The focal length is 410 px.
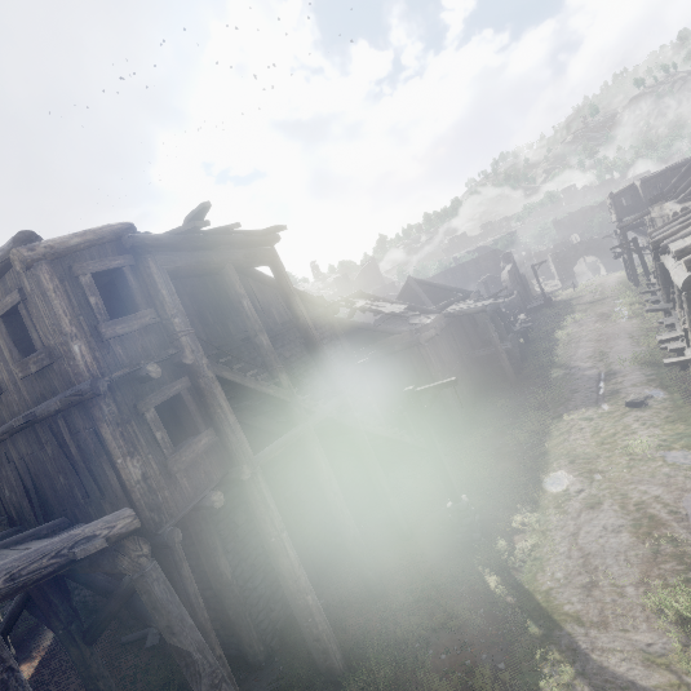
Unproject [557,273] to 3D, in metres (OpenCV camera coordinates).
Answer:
(29.92, -10.27, 58.25)

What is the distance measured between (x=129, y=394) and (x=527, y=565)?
32.7 ft

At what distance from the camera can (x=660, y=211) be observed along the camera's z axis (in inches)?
1150

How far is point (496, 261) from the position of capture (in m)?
62.3

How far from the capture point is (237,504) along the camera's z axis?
443 inches

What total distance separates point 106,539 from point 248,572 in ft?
18.5

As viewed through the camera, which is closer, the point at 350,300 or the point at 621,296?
the point at 350,300

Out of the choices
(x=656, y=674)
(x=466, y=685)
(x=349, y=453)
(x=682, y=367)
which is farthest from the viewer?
(x=682, y=367)

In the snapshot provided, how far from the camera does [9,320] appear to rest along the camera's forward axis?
26.0 feet

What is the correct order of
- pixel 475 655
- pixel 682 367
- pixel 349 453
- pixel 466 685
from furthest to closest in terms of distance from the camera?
pixel 682 367 → pixel 349 453 → pixel 475 655 → pixel 466 685

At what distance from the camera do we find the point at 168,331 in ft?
29.3

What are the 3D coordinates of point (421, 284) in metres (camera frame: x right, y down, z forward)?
(6.28, -5.03, 33.93)

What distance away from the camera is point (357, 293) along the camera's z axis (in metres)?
25.6

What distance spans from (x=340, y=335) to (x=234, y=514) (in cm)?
922

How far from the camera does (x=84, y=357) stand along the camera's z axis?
725 centimetres

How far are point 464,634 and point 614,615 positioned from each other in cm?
298

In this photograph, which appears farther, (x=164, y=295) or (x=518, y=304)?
(x=518, y=304)

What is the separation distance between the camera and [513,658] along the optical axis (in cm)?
814

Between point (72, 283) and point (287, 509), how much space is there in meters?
8.37

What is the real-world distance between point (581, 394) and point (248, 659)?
16427 millimetres

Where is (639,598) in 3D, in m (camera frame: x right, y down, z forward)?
(5.69, 4.88, 8.15)

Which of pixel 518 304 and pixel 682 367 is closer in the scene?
pixel 682 367

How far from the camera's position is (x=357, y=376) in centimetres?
1831
